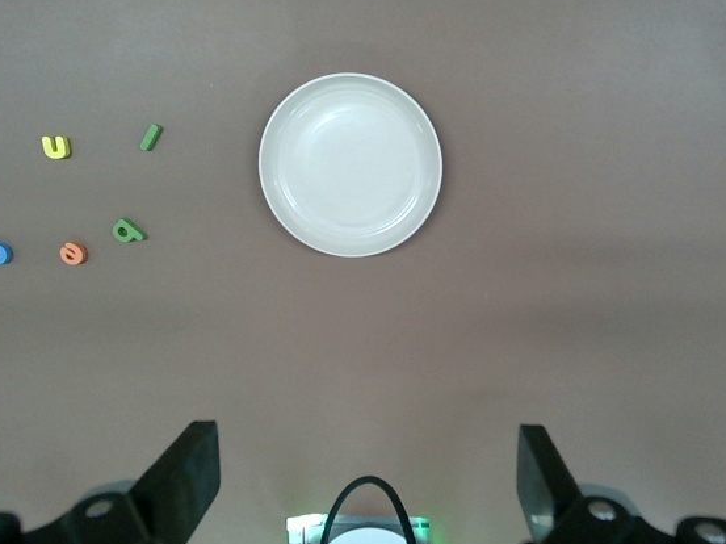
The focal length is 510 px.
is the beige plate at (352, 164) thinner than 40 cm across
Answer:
yes
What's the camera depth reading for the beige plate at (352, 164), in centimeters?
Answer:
The beige plate at (352, 164) sits 57.2 cm from the camera.
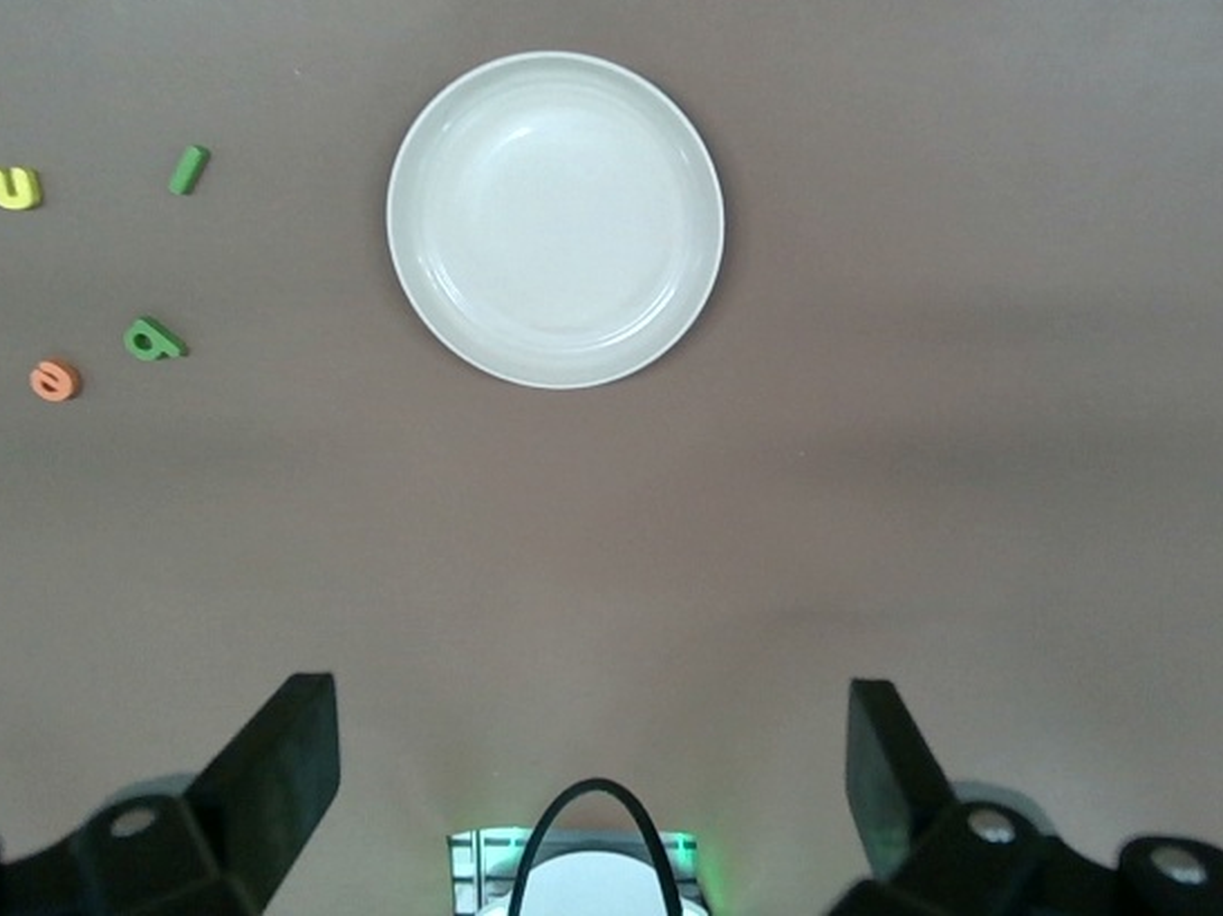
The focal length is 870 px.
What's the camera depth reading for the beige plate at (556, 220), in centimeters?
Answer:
The beige plate at (556, 220) sits 53.2 cm from the camera.
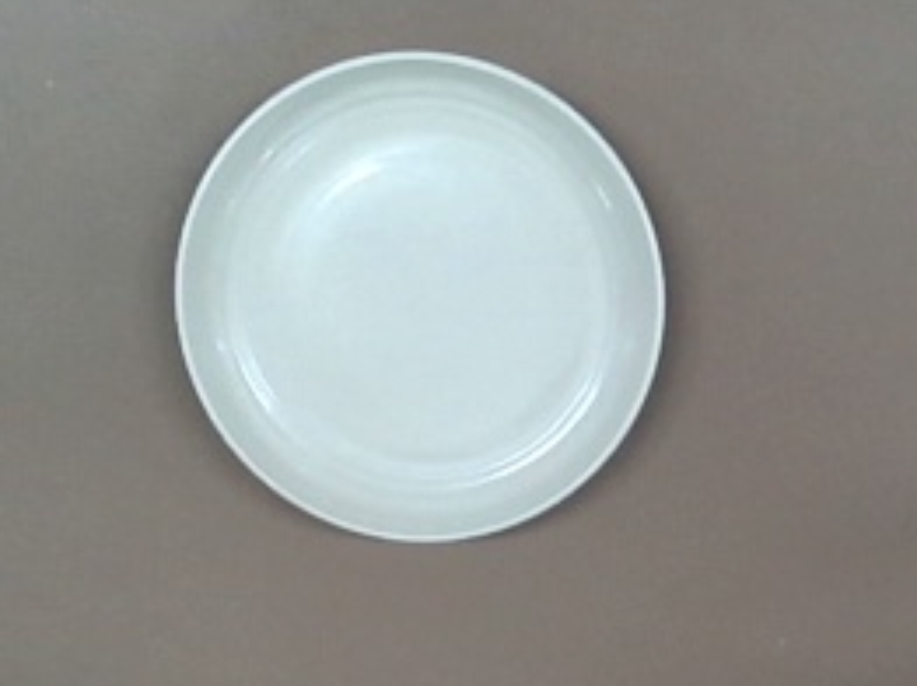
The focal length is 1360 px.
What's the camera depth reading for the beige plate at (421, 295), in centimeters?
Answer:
The beige plate at (421, 295) sits 57.2 cm from the camera.
